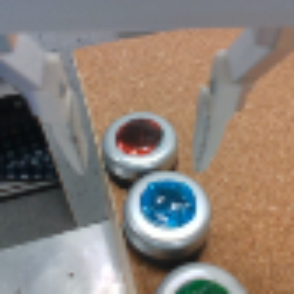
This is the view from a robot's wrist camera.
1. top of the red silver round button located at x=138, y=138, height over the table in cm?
4.2 centimetres
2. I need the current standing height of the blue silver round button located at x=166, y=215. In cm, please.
4.2 centimetres
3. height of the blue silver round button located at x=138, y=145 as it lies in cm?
4.2 centimetres
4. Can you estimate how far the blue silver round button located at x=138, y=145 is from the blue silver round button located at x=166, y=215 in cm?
7.3 centimetres
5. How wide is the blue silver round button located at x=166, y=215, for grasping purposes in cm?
6.2 centimetres
